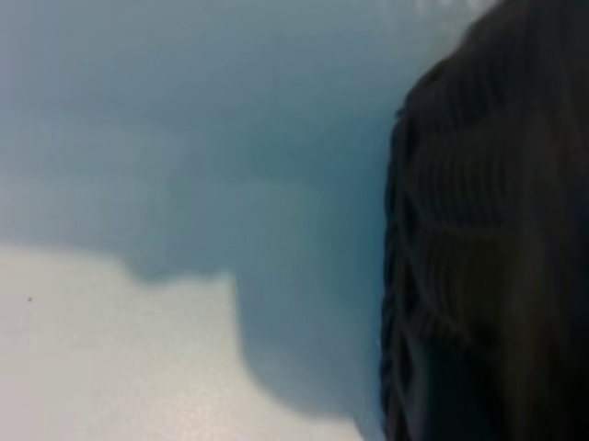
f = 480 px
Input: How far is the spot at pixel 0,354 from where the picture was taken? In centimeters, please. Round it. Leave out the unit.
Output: 15
